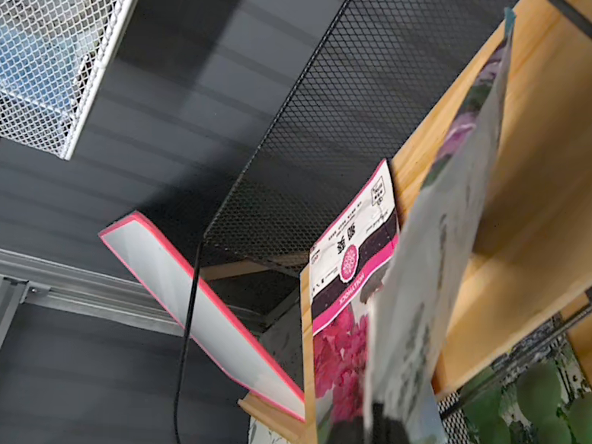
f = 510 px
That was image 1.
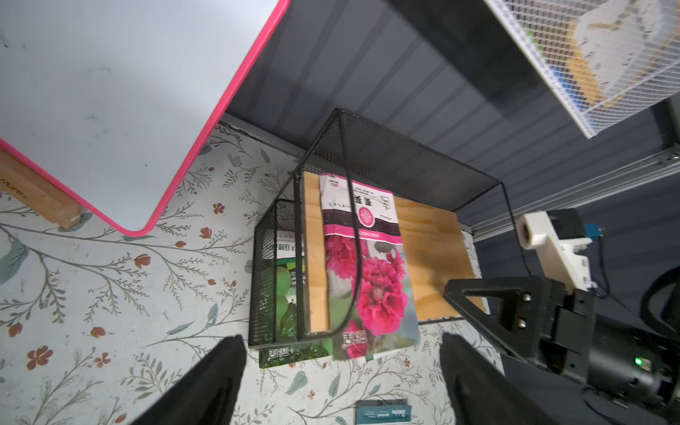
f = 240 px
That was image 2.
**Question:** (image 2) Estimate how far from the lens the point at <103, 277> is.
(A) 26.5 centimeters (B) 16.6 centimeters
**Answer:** (A) 26.5 centimeters

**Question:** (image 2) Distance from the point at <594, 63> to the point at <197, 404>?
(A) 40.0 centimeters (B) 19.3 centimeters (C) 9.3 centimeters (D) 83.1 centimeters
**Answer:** (A) 40.0 centimeters

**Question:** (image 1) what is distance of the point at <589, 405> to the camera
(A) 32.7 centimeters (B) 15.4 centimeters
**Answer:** (A) 32.7 centimeters

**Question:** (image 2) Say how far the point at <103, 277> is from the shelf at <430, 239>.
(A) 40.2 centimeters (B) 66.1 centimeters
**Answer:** (A) 40.2 centimeters

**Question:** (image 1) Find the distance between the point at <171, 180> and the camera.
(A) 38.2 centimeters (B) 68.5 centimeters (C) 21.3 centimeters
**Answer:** (B) 68.5 centimeters

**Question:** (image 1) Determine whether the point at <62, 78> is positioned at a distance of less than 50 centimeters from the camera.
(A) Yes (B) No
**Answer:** (A) Yes

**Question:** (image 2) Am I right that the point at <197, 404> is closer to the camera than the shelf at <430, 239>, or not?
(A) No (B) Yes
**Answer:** (B) Yes

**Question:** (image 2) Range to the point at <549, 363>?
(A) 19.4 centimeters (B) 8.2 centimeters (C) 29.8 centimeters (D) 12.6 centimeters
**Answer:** (A) 19.4 centimeters

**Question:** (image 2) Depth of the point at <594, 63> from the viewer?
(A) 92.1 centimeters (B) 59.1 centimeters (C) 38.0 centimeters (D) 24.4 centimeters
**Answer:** (D) 24.4 centimeters

